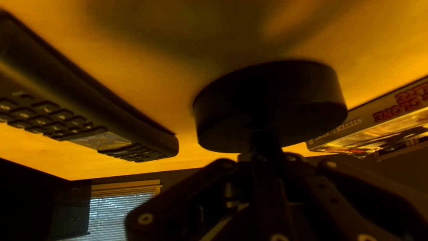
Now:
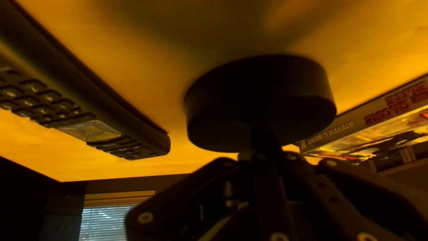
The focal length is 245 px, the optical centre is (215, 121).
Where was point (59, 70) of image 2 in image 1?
[70, 89]
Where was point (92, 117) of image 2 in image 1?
[104, 130]
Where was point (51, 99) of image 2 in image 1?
[64, 117]
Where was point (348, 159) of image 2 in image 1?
[354, 152]
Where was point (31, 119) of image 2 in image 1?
[44, 134]
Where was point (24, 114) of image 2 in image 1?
[37, 131]
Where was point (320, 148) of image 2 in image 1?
[327, 144]
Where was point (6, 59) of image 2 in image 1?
[19, 85]
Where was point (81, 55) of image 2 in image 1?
[90, 70]
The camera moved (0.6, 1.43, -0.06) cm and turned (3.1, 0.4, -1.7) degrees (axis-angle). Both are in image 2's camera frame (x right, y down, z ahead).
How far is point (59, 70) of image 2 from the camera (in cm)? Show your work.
Same point in image 1: (70, 89)
Lens distortion: small
With the camera's turn undone = (70, 89) rotated by (-3.1, -0.4, 1.7) degrees = (69, 98)
Shift in y = 98 - 70 = 28 px
Pixels from centre = 98 - 121 = -23 px
Depth = (focal length * move down - pixels from centre * move ahead) / shift = (245 * 1.43 - (-23) * (-0.06)) / 28 = (350.35 - 1.38) / 28 = 348.97 / 28 = 12.5 cm
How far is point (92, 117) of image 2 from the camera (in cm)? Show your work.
Same point in image 1: (104, 130)
Lens distortion: small
With the camera's turn undone = (104, 130) rotated by (-3.1, -0.4, 1.7) degrees = (101, 140)
Shift in y = 140 - 117 = 23 px
Pixels from centre = 140 - 121 = 19 px
Depth = (focal length * move down - pixels from centre * move ahead) / shift = (245 * 1.43 - 19 * (-0.06)) / 23 = (350.35 - (-1.14)) / 23 = 351.49 / 23 = 15.3 cm
